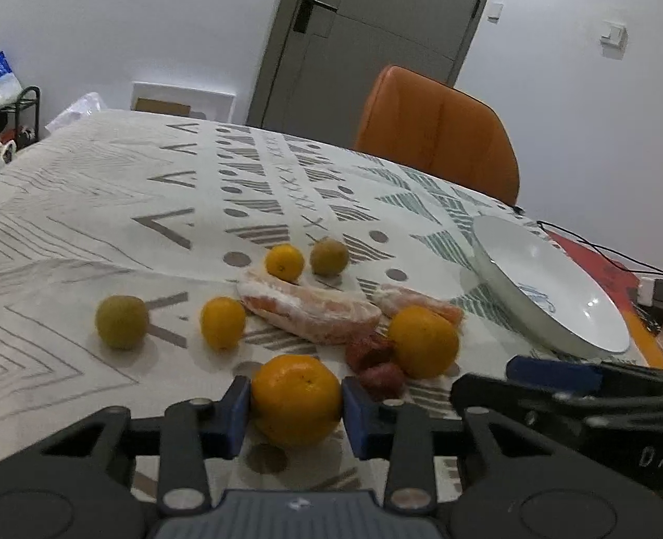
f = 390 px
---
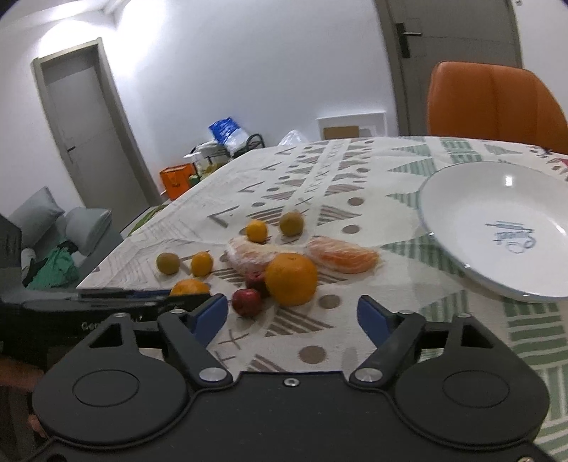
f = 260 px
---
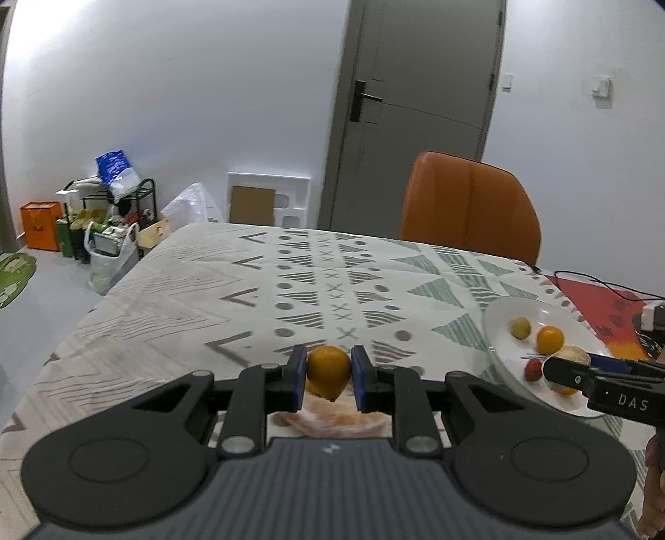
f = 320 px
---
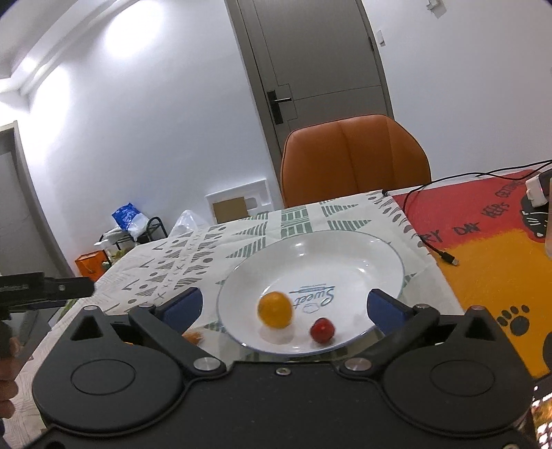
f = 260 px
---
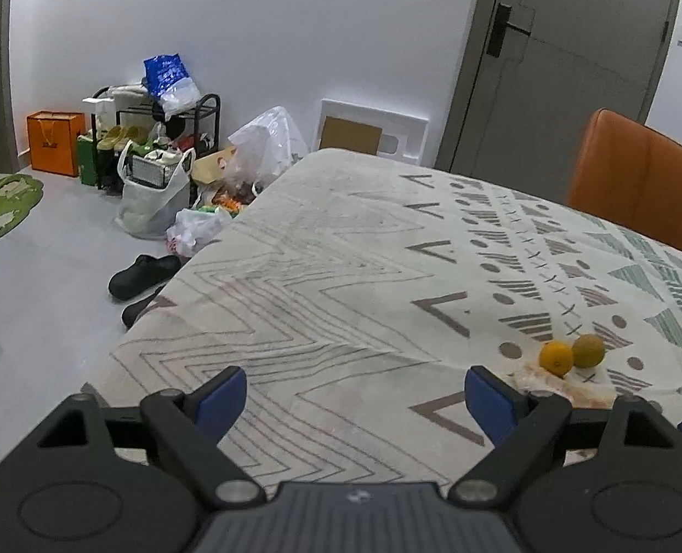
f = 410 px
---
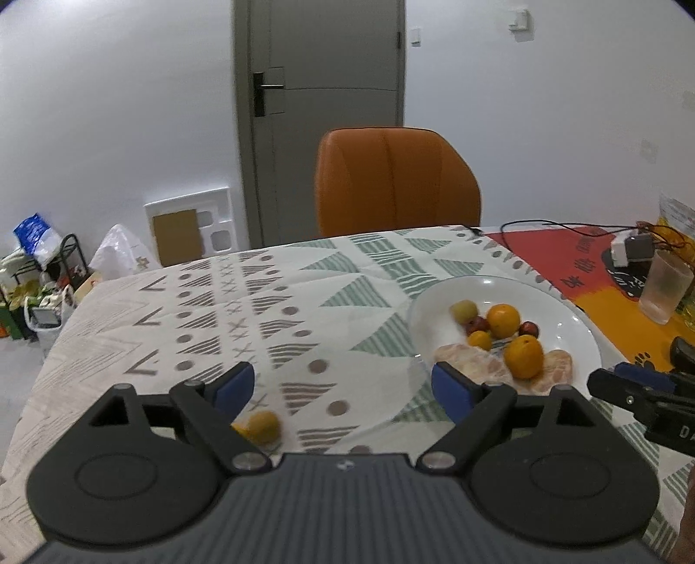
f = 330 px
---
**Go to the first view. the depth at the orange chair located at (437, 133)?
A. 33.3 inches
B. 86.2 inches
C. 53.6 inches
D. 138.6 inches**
A

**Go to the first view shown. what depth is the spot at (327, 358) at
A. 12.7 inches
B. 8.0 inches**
B

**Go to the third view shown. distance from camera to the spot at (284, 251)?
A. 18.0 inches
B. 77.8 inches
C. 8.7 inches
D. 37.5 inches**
A

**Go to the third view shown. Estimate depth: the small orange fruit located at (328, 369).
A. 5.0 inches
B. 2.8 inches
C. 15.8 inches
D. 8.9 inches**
A

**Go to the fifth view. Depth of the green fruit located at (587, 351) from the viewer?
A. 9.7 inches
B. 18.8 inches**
A

